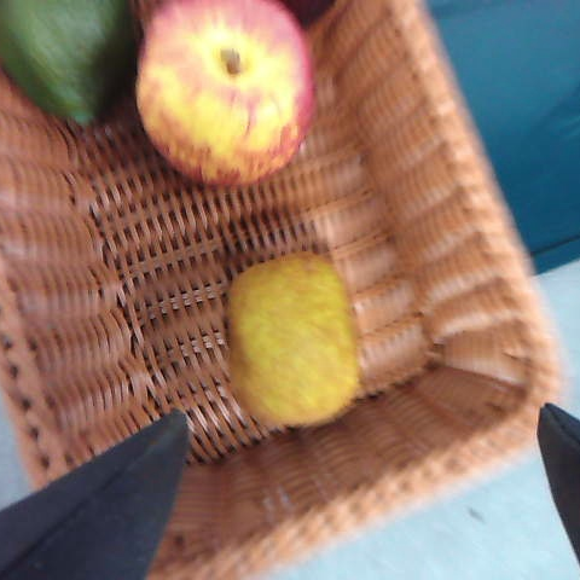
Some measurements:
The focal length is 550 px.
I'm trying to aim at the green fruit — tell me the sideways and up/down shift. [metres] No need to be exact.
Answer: Left 0.12m, up 0.08m.
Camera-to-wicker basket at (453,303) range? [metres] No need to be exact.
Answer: About 0.25m.
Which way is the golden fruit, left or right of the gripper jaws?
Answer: Left.
